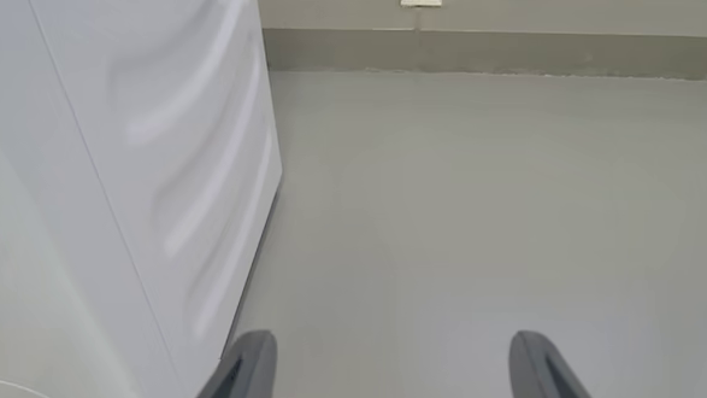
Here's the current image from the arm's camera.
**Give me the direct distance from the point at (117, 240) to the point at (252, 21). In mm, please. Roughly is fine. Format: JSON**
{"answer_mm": 322}

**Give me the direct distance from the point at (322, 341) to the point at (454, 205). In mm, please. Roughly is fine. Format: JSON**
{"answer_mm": 264}

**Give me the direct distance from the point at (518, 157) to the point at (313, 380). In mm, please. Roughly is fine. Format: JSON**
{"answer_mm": 450}

